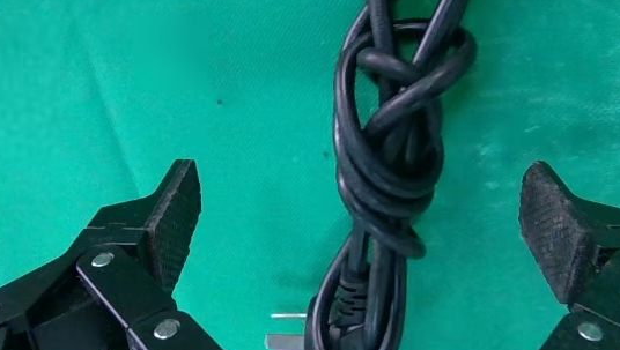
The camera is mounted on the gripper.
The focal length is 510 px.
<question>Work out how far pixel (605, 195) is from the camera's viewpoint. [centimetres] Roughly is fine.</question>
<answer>Around 18 centimetres</answer>
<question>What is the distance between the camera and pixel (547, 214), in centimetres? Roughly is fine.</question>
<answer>Around 14 centimetres</answer>
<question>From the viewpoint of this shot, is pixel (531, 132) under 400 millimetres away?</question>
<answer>Yes</answer>
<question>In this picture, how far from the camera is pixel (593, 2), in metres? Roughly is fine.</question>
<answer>Around 0.15 metres</answer>
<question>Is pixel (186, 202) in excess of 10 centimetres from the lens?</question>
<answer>Yes</answer>
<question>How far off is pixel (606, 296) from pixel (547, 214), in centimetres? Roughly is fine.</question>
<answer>Around 5 centimetres</answer>
